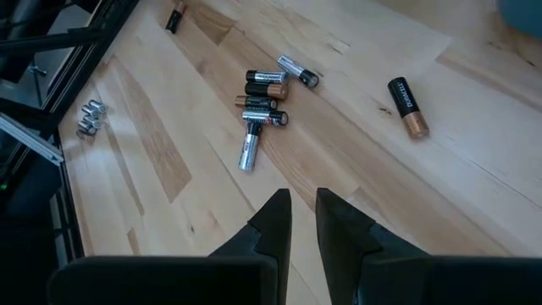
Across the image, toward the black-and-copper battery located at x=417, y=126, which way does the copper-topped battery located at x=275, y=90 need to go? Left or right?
right

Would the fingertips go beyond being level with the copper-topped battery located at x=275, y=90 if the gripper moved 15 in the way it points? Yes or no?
yes

